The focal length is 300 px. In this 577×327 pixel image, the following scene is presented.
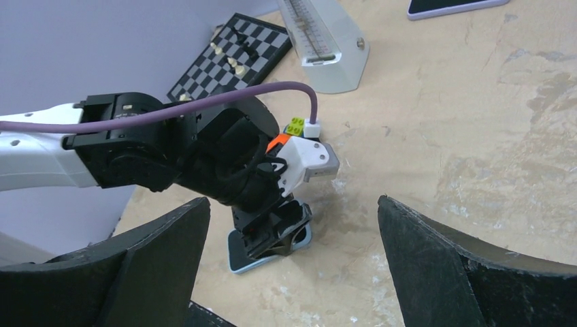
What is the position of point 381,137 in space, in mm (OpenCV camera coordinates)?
(131, -44, 442)

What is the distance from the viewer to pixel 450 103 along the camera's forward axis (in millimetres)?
408

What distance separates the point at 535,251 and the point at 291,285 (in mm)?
287

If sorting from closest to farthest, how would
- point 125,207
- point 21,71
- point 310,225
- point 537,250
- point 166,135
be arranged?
1. point 166,135
2. point 537,250
3. point 310,225
4. point 21,71
5. point 125,207

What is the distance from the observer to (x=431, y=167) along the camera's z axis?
0.39m

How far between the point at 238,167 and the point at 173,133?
0.230ft

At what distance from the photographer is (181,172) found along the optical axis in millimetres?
274

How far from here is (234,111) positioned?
0.26 meters

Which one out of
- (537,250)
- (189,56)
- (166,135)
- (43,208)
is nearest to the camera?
(166,135)

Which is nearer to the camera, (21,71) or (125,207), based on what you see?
(21,71)

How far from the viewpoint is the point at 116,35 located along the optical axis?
754 mm

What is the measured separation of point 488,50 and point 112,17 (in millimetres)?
837

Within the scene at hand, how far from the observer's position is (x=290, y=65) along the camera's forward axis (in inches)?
25.17

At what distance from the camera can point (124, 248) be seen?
0.273ft

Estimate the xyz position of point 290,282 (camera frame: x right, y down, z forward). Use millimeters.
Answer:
(-5, 163, 419)

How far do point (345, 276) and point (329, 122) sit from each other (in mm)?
252

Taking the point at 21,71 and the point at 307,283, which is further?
the point at 21,71

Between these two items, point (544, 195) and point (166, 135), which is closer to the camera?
point (166, 135)

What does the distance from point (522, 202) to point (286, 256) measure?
0.976 feet

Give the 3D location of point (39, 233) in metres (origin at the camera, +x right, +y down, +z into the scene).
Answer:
(-0.578, 0.149, 0.663)

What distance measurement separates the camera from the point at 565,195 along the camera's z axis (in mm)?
300

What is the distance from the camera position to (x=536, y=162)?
0.32 meters

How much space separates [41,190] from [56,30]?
358 millimetres
